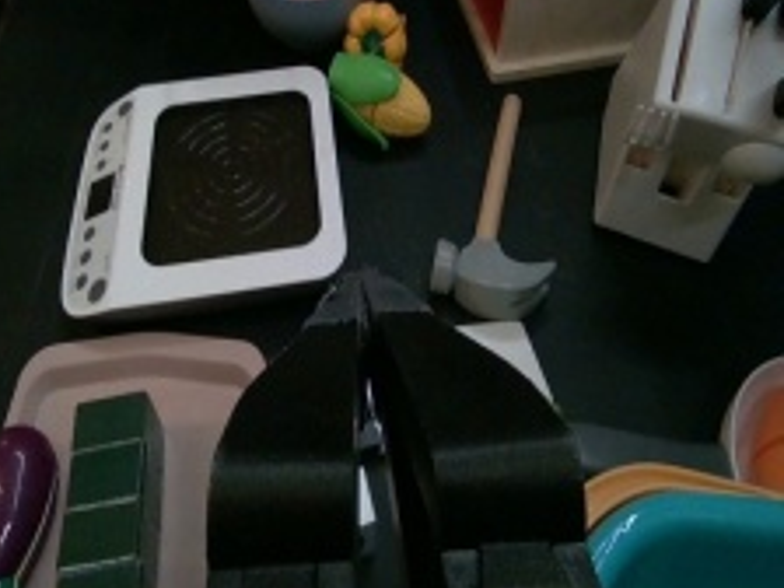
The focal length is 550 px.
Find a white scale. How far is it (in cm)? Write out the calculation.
Position in the image: (215, 183)
Edges: (74, 206), (338, 177)
Span in pixels = √((338 − 74)² + (206 − 177)²) = 266 px
True span ≈ 18.0 cm
Depth = focal length × true span ÷ span in pixels = 550 × 18.0 ÷ 266 = 37.2 cm
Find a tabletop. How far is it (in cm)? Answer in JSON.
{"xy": [99, 36], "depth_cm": 50.3}
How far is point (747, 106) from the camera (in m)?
0.280
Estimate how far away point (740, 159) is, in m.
0.290
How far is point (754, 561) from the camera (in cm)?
17.4
